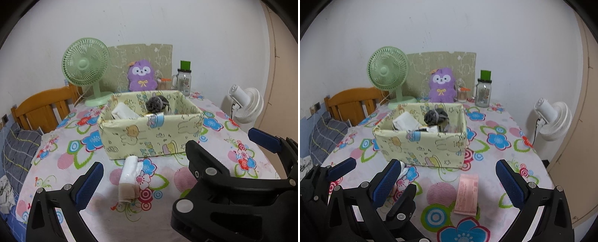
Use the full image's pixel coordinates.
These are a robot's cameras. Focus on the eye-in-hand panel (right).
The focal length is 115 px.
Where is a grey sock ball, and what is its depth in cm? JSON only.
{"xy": [435, 115], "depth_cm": 28.4}
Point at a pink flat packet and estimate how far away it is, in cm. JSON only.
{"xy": [467, 193], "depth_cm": 18.7}
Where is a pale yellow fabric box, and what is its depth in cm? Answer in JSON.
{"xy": [421, 145], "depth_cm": 21.3}
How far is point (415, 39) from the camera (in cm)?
50.1
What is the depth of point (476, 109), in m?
0.531
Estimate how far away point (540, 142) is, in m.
0.821
